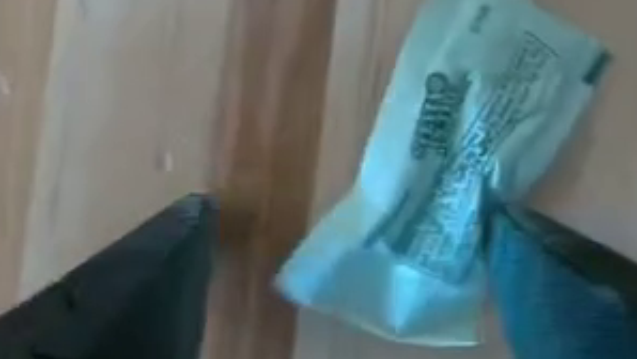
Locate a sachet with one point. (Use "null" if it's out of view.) (390, 287)
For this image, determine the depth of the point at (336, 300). 10.6 cm
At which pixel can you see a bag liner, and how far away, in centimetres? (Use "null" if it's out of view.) null
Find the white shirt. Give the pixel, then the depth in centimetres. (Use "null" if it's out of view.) null
